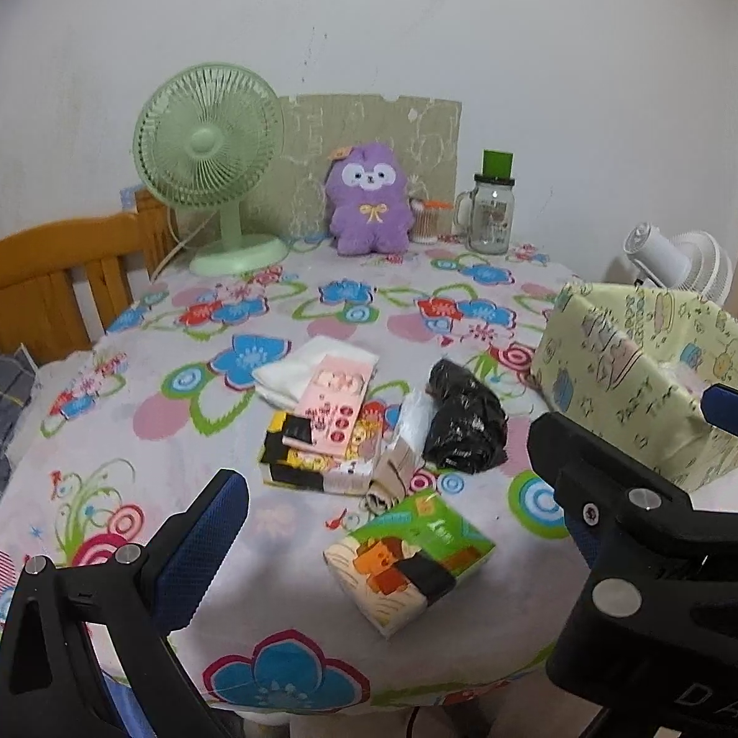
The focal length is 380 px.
Operator: The black plastic bag at (466, 422) is smaller than the purple plush in real life: false or true?
Robot: True.
Operator: If the purple plush started tipping sideways toward the white fan at (680, 260), which side of the purple plush, right or left as the camera sees it, would need a brace?
Robot: Right.
Operator: Suppose the image is rotated 180 degrees. Which of the green tissue pack or the white fan at (680, 260) would end up nearer the bottom edge?
Robot: The white fan.
Operator: Someone named the side of the green fan at (211, 148) that the white fan at (680, 260) is on and got it wrong. Which side did they name, left or right?
Robot: Left.
Operator: In a horizontally mirrored copy of this shot, the pink packet at (333, 406) sits on which side of the green lid, right or left?
Robot: Right.
Operator: Of the two ends of the x-interval covering the green lid and the pink packet at (333, 406), which, left or right, is set by the pink packet at (333, 406)?
Robot: Left.
